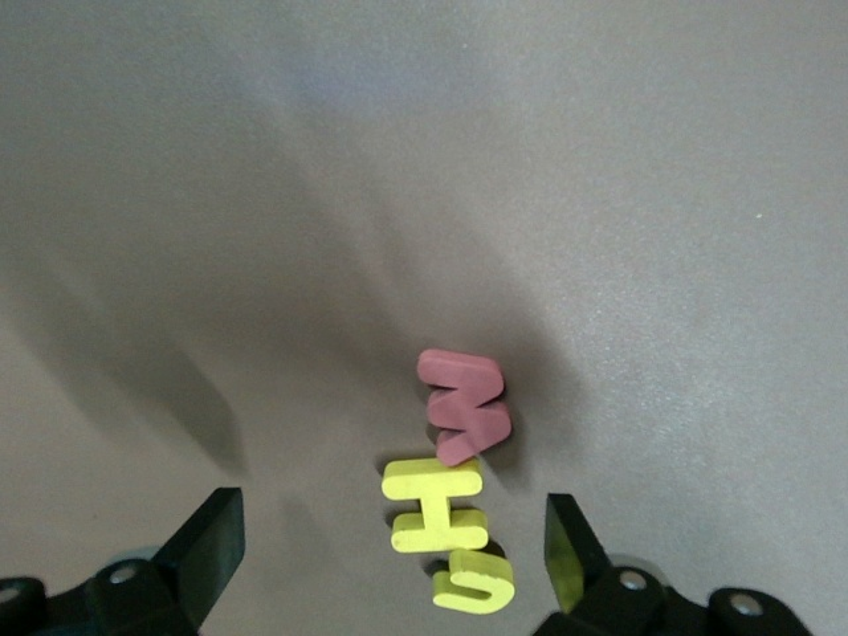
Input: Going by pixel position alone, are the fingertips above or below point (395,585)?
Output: above
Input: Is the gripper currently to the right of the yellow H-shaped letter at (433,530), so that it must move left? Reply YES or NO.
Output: NO
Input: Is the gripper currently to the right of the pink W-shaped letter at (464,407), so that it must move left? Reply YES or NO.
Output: NO
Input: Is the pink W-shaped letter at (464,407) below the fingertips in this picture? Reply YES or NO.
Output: NO
